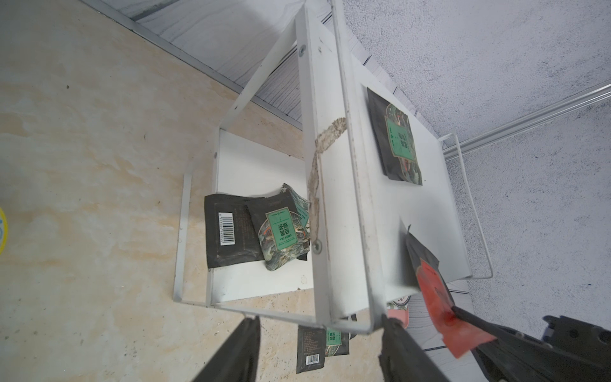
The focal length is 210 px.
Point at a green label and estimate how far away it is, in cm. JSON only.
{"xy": [278, 218], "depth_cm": 28.8}
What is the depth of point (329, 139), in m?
0.134
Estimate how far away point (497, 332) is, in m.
0.134
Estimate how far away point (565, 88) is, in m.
0.556
